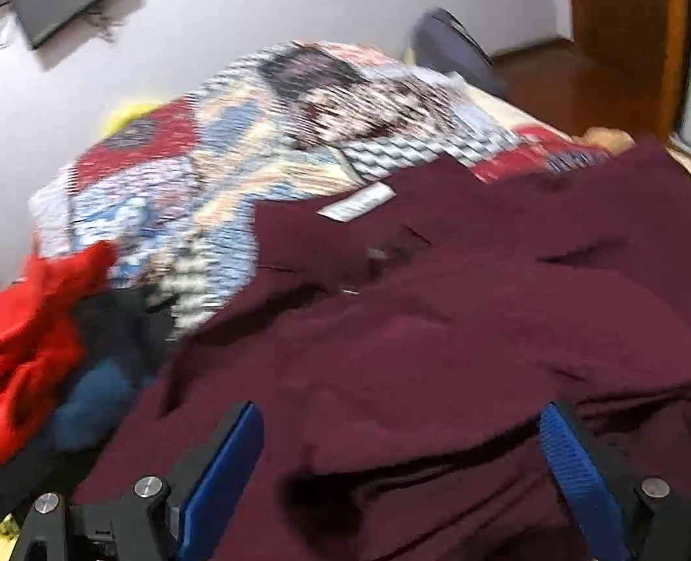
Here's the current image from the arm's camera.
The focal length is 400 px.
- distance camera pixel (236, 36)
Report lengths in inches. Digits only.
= 48
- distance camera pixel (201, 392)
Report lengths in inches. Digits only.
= 10
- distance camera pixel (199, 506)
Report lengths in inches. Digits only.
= 3
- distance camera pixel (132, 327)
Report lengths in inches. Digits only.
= 13
